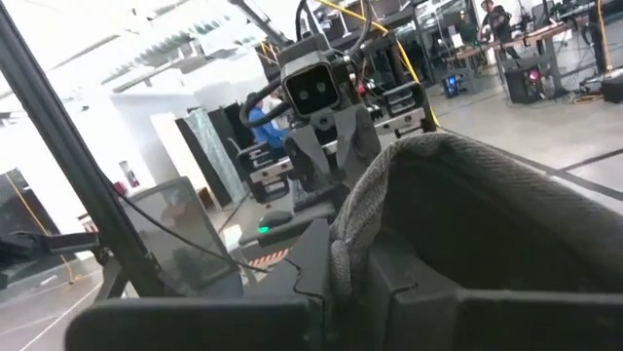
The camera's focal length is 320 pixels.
which one is more distant the surface at x=102, y=245 or the surface at x=500, y=88
The surface at x=500, y=88.
closest to cam between the surface at x=471, y=166 and the surface at x=192, y=197?
The surface at x=471, y=166.
What's the depth of the surface at x=40, y=27 in this frame?
3.57 metres.
Is the surface at x=481, y=120 more distant from the camera than 8.9 metres?
No.
Quick one: depth of the surface at x=158, y=68?
4.88 metres.
Quick check: how far is the surface at x=40, y=27 from the surface at x=471, y=166?
4.96 metres.
